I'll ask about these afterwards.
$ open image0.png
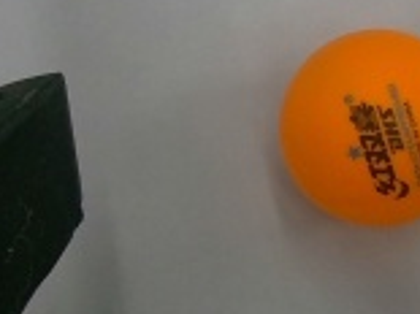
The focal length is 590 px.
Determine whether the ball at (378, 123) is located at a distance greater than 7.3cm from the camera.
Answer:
yes
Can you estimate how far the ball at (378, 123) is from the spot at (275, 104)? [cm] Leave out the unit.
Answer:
4.6
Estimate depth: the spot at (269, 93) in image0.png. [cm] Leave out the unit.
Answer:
14.3
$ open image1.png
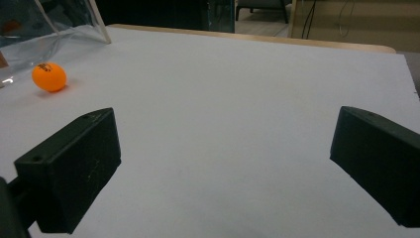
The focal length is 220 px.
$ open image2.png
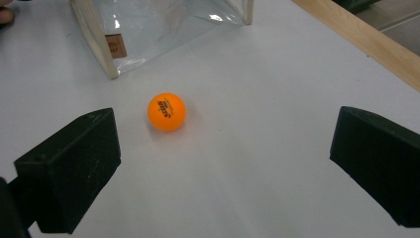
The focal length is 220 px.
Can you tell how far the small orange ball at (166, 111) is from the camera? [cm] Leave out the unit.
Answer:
20.8
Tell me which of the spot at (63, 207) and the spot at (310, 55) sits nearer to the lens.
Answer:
spot at (63, 207)
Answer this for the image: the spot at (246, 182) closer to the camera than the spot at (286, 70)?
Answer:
yes
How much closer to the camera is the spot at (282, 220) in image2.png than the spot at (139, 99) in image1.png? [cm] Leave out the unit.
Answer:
8.6
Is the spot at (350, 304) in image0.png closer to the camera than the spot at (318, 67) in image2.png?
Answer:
yes
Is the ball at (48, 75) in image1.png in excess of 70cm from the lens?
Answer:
no
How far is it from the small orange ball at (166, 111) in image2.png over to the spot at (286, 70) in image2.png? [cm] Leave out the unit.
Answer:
17.6
